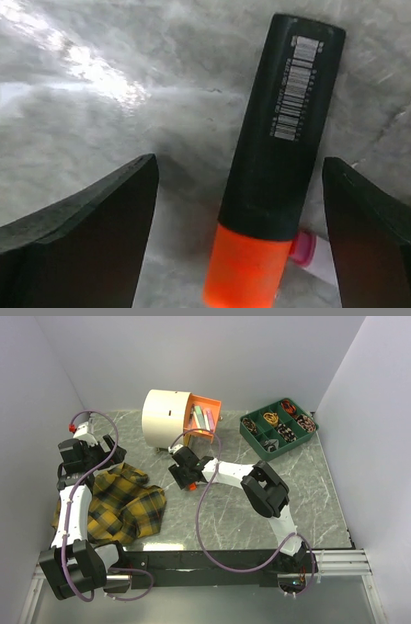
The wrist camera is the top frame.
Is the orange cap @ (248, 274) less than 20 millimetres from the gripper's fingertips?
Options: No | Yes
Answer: No
